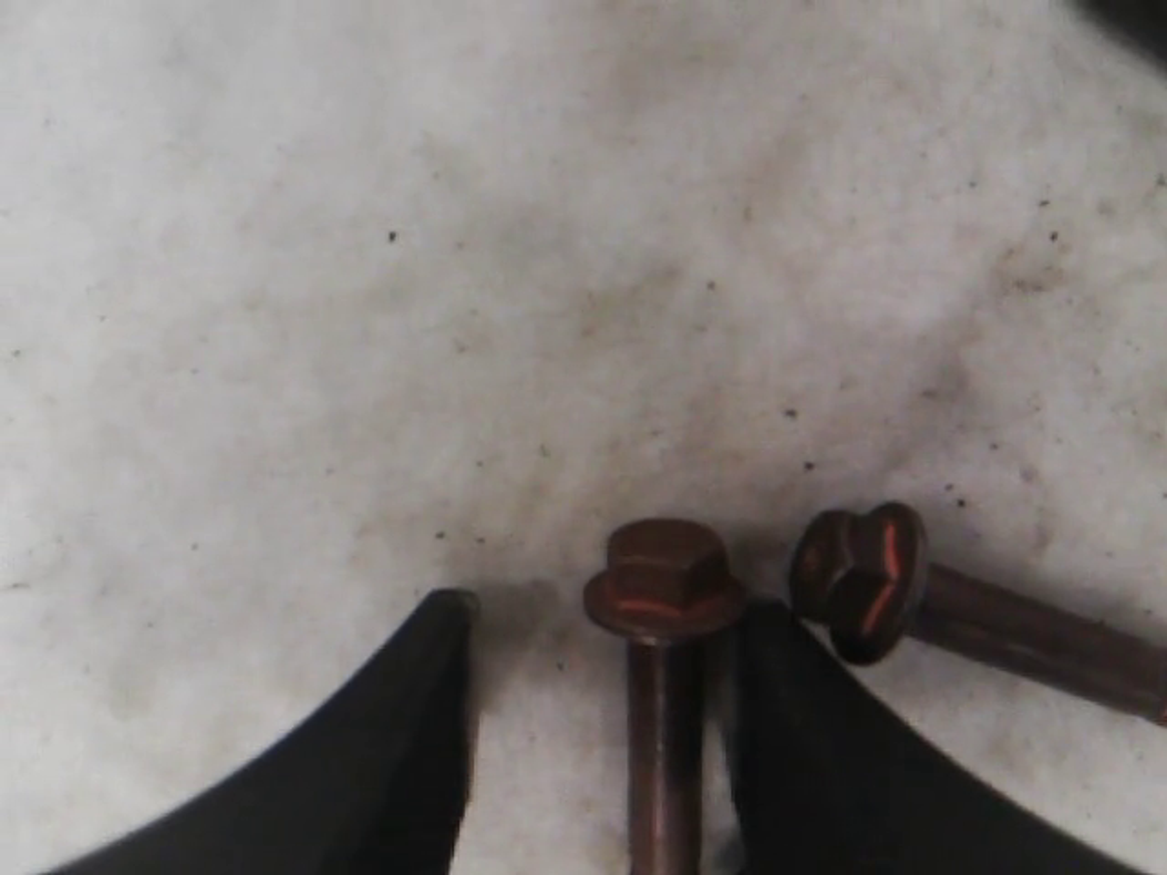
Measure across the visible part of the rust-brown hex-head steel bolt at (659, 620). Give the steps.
Physical span ≈ 3.9 cm
Edges: (629, 803), (677, 520)
Span in the image = √((677 − 629)² + (803 − 520)²) = 287 px
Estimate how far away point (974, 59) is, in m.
0.109
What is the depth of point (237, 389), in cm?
11.9
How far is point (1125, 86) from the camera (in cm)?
10.8
